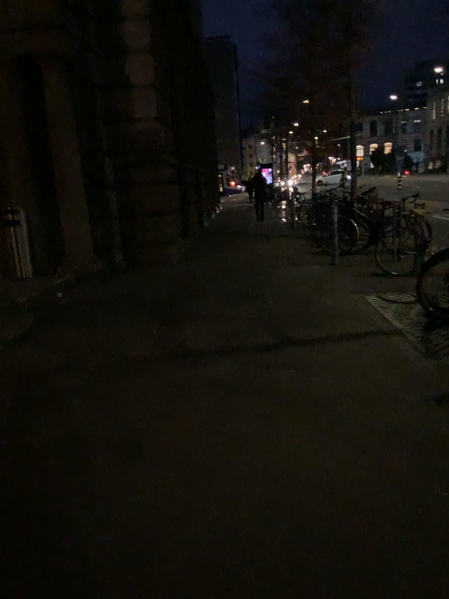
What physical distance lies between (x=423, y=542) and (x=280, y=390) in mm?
1546

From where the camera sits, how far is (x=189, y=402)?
3.30m

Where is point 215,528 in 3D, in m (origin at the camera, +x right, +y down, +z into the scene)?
(-0.04, 0.99, 2.09)

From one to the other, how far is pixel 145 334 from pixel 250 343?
1067 millimetres

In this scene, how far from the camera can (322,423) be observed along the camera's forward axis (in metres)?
2.94

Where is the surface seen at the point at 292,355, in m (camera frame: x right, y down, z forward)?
(0.57, 0.52, 4.08)

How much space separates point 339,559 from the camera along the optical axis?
6.23 feet

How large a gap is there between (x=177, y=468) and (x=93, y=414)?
0.89 metres

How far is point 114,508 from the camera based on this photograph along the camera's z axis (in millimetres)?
2258

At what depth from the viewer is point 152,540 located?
204 cm

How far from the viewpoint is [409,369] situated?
3.69 metres

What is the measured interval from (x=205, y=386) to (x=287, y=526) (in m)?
1.56

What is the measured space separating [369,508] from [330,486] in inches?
8.4

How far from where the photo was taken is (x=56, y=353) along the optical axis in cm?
441

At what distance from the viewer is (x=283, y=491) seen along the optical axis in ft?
7.61

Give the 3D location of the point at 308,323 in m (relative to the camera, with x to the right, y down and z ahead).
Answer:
(0.84, 0.30, 4.90)

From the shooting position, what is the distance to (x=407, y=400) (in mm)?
3191
